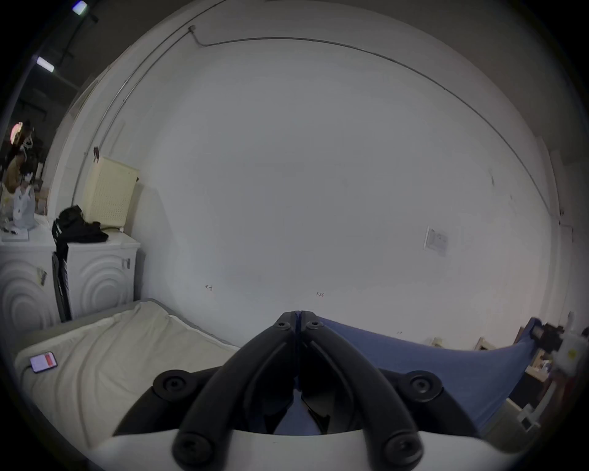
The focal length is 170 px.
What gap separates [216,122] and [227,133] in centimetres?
16.5

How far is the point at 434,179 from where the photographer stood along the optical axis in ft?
2.963

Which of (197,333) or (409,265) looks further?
(409,265)

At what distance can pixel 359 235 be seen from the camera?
0.926 metres

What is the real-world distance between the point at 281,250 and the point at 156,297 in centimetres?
103.0

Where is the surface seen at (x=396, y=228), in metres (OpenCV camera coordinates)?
(0.594, -0.044, 0.915)

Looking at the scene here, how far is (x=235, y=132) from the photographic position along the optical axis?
0.986 meters

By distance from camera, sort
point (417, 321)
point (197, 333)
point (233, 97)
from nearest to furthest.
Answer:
1. point (197, 333)
2. point (417, 321)
3. point (233, 97)

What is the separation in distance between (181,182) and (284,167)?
2.355ft

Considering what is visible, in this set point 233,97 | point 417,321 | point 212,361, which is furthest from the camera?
point 233,97

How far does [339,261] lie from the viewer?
0.929 m

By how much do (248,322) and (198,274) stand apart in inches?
16.82

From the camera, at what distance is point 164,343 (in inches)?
23.55

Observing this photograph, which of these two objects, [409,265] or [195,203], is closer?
[409,265]

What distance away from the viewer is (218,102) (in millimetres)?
1005

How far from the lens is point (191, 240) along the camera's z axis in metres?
0.984

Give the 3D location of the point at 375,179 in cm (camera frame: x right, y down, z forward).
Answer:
(47.1, -33.3, 92.8)

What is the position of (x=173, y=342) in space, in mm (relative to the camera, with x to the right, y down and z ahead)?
(-616, 543, 641)

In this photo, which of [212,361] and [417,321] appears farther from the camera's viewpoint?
[417,321]

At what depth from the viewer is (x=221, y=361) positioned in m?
0.678

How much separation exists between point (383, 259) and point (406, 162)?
643 mm

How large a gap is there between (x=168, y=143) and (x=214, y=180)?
2.093 feet

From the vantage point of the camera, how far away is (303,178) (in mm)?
951
